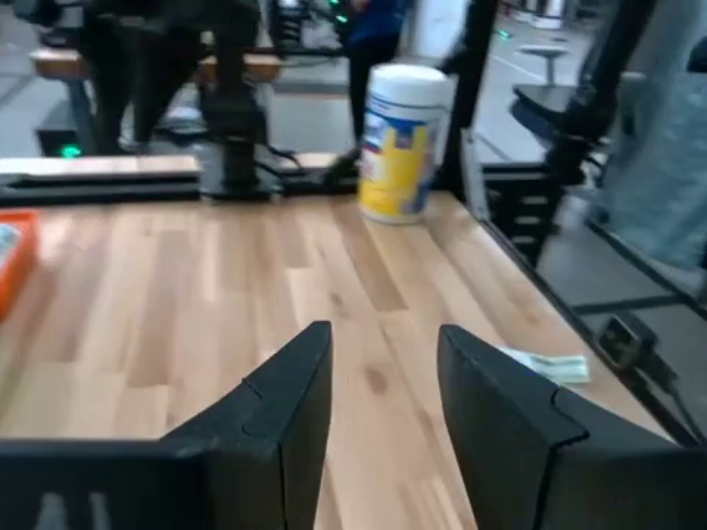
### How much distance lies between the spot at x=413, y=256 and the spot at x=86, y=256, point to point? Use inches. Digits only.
16.8

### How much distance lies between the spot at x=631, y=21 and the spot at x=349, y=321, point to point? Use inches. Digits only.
26.1

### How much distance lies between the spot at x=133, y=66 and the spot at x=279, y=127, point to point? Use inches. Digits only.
116.2

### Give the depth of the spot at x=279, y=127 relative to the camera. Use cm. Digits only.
314.5

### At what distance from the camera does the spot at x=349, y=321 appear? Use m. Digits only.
0.539

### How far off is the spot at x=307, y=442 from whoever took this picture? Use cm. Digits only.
7.0

